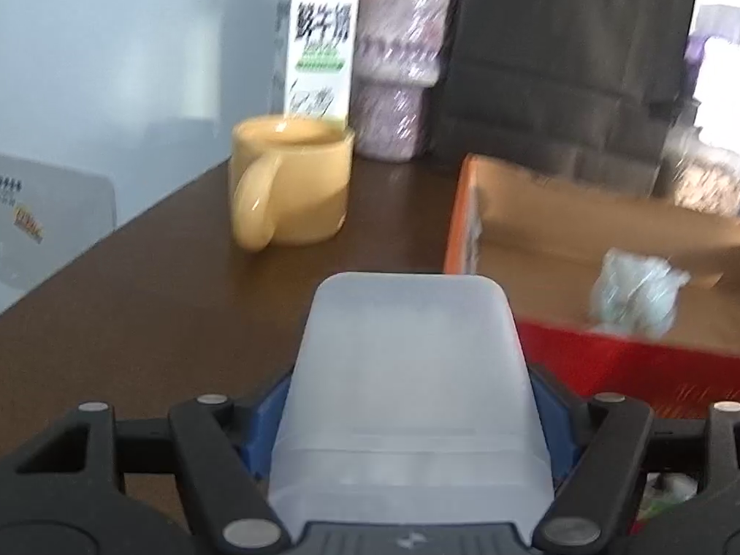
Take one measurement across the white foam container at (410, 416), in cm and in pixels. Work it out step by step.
True size ≈ 5.4 cm
Edge pixels: (286, 405), (536, 408)
Size in the image = √((536 − 286)² + (408 − 405)²) = 250 px
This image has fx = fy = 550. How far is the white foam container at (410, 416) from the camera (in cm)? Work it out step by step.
Distance from the camera = focal length × true size ÷ size in the image = 550 × 5.4 ÷ 250 = 11.9 cm
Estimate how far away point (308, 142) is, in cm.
45.6
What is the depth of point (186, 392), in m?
0.254
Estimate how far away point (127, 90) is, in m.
0.789
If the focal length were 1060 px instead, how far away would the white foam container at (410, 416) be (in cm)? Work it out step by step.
Distance from the camera = focal length × true size ÷ size in the image = 1060 × 5.4 ÷ 250 = 22.9 cm
